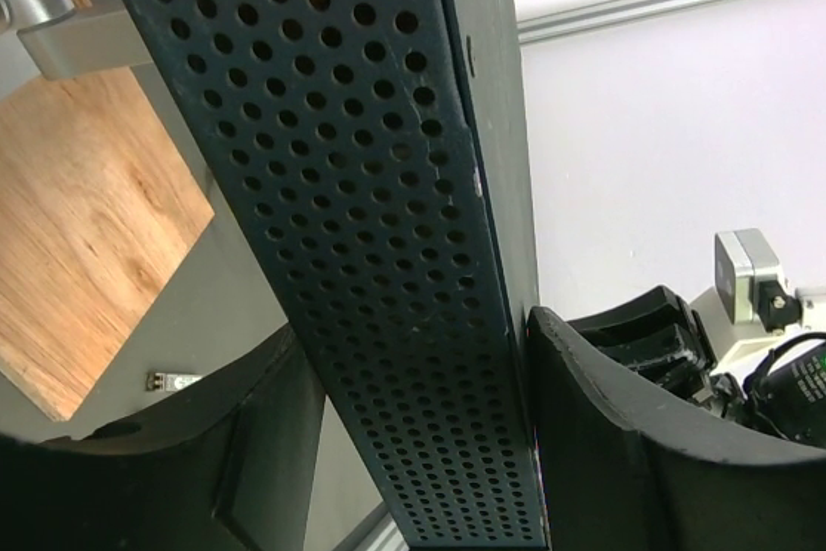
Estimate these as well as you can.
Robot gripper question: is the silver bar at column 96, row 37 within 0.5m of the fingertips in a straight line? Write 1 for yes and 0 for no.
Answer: 1
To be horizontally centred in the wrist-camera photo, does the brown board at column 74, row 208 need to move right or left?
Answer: right
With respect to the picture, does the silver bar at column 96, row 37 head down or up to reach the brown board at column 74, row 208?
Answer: down
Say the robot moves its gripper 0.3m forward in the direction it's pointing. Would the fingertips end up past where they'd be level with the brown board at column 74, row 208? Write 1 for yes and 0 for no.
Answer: 1
